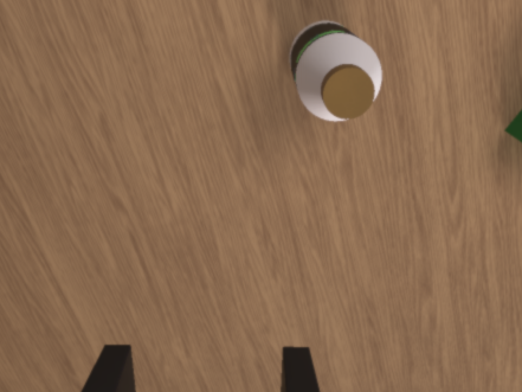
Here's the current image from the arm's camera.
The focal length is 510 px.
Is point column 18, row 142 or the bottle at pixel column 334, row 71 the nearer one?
bottle at pixel column 334, row 71
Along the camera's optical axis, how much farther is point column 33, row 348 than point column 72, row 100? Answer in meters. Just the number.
0.110
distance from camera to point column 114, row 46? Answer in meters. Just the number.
0.413
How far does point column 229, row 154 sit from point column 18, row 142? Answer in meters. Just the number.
0.185
